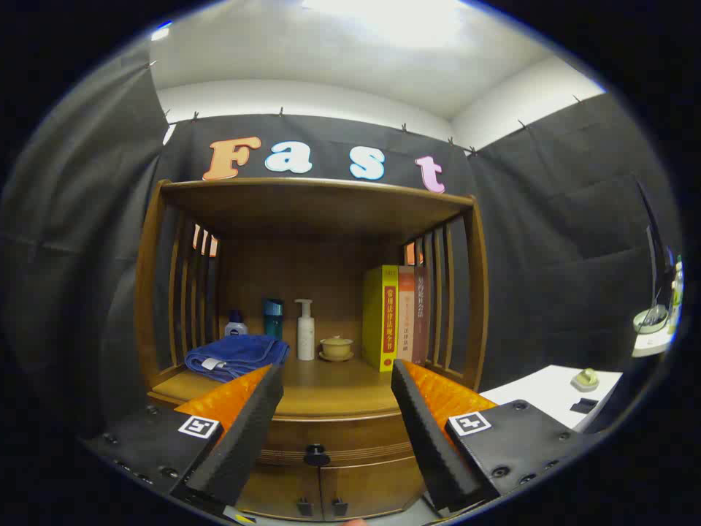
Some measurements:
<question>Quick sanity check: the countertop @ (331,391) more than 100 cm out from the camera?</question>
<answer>no</answer>
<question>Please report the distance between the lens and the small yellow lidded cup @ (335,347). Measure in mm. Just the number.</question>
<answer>639</answer>
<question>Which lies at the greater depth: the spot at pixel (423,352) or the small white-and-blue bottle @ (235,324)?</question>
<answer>small white-and-blue bottle @ (235,324)</answer>
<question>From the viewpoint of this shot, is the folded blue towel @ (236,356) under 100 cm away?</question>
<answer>yes</answer>
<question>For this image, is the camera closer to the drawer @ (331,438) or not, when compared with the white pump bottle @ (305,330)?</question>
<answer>yes</answer>
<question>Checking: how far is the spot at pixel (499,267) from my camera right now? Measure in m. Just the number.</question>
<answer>1.434</answer>
